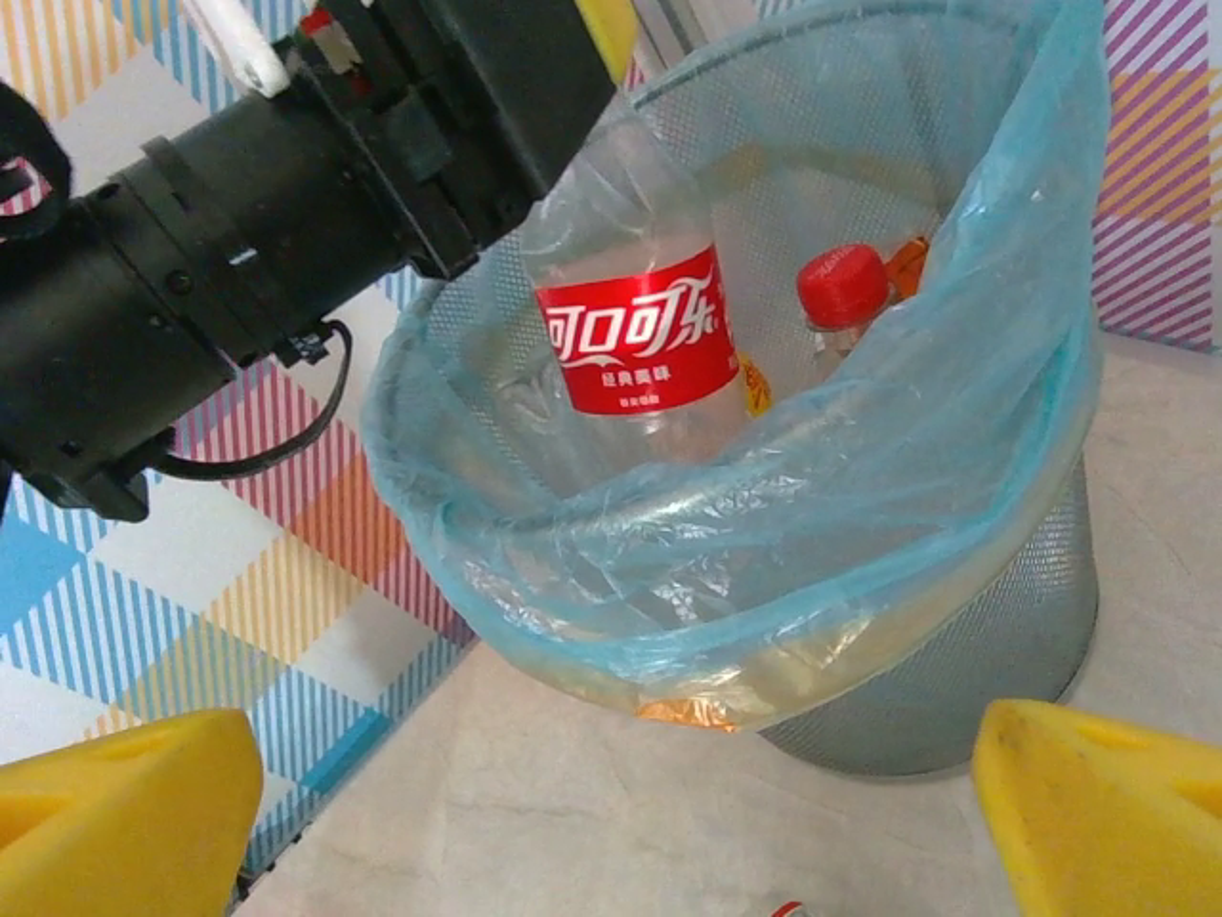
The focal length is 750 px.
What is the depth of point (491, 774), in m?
0.520
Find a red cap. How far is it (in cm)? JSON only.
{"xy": [842, 285], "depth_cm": 26.8}
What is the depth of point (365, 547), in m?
0.595
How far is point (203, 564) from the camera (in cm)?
53.3
